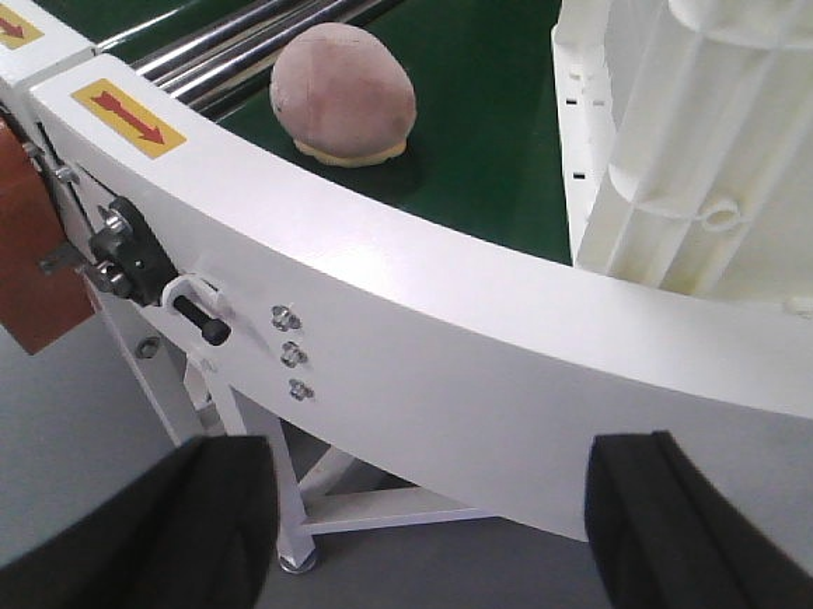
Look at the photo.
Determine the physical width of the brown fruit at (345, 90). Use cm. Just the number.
8.1

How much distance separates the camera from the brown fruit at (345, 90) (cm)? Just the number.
41.2

